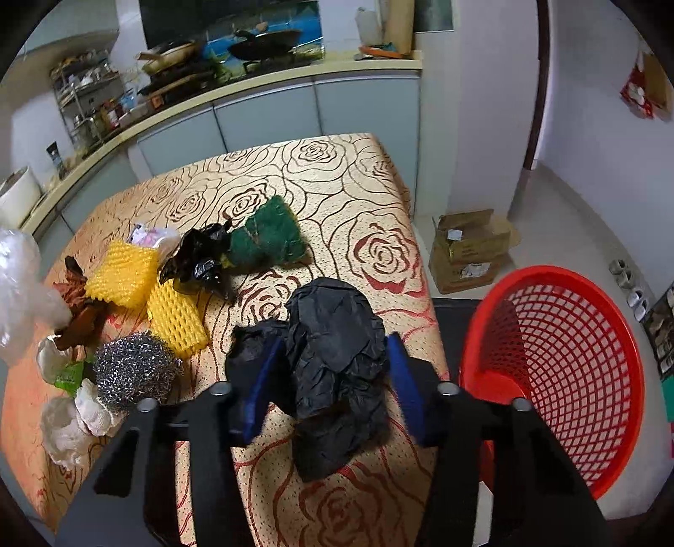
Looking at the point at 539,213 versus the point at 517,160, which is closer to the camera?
the point at 517,160

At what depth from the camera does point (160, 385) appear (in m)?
0.117

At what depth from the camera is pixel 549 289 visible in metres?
0.179

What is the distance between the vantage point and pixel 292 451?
11.4 centimetres

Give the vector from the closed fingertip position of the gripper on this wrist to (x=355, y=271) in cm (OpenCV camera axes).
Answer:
(1.4, -4.0, 6.0)

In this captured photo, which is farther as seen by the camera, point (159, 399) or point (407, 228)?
point (407, 228)

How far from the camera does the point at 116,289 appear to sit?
6.24 inches

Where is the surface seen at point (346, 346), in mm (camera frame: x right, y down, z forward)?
(5, 27, 96)

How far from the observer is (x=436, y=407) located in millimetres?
69

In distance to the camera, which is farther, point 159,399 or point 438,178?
point 438,178

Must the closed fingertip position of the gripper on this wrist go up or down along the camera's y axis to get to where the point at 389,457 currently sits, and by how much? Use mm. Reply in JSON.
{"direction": "down", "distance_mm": 56}

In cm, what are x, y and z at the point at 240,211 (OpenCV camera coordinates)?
(-10.1, -7.0, 26.1)

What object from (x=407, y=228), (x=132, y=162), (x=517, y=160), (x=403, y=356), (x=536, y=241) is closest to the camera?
(x=403, y=356)

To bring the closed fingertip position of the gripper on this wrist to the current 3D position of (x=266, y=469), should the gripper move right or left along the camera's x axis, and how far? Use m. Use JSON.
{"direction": "left", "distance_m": 0.038}

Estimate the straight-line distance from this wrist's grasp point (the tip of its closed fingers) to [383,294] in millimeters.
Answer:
60

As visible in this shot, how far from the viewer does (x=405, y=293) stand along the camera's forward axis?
171 mm

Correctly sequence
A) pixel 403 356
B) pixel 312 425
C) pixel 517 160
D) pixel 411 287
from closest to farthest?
pixel 403 356
pixel 312 425
pixel 411 287
pixel 517 160

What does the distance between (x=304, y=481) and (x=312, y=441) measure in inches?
0.96

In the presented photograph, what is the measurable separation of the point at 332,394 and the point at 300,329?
0.098ft

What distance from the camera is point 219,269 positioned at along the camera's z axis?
0.167 meters

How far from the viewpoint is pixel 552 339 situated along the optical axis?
0.207 metres

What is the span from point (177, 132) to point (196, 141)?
9.0 centimetres

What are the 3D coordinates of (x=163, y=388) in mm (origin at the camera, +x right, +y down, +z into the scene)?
(-103, 68, 121)

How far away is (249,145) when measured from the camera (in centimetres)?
84.2

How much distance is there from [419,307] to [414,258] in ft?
0.143

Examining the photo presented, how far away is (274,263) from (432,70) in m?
0.860

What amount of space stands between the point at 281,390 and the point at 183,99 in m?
1.081
